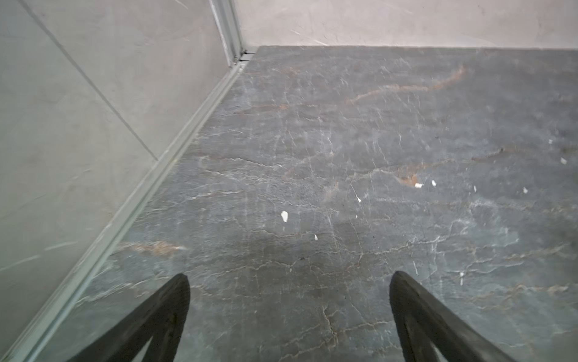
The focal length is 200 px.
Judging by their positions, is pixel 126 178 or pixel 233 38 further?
pixel 233 38

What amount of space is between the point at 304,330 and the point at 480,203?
0.577ft

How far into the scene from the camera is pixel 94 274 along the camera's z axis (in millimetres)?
182

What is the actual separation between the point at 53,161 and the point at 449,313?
32.8cm

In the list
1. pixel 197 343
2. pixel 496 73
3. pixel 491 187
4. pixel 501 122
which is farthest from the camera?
pixel 496 73

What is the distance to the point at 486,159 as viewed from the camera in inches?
7.86

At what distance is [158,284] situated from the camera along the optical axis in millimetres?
171

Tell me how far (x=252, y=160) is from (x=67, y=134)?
0.193 meters

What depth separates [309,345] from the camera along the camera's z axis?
0.138 metres

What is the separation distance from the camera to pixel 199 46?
35.6 cm

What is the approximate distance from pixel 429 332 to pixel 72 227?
0.329m

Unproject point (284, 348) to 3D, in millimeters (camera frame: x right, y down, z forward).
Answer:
(-3, 103, 139)

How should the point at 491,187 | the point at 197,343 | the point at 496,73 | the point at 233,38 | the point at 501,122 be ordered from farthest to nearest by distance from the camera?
the point at 233,38
the point at 496,73
the point at 501,122
the point at 491,187
the point at 197,343

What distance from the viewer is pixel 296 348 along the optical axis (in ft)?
0.454

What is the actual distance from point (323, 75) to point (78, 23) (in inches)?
11.58

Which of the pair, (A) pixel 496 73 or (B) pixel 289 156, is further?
(A) pixel 496 73

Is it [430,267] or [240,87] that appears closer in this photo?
[430,267]

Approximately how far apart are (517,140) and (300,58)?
310 millimetres

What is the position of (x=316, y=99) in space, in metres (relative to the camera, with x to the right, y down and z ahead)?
(0.038, -0.107, 0.285)

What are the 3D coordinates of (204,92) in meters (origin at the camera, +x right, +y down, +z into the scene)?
(-0.159, -0.156, 0.379)

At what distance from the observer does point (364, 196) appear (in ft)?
0.633

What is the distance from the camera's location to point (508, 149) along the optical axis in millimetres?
203

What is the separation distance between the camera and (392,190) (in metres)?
0.193
